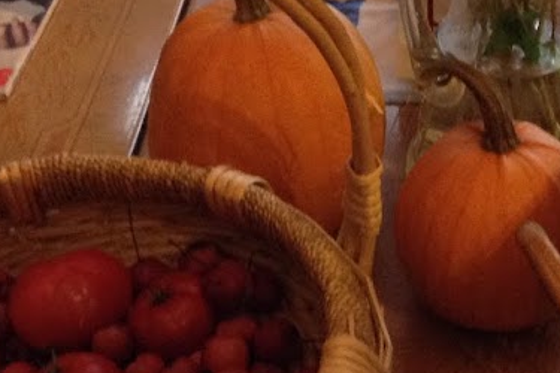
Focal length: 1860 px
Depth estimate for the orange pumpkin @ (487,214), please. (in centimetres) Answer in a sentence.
The estimated depth of the orange pumpkin @ (487,214) from the camera is 131.2 cm.
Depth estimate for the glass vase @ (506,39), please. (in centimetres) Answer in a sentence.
The estimated depth of the glass vase @ (506,39) from the camera is 138.1 cm.
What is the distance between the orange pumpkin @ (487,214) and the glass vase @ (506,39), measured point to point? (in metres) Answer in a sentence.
Measured point to point, the orange pumpkin @ (487,214) and the glass vase @ (506,39) are 0.142 m apart.
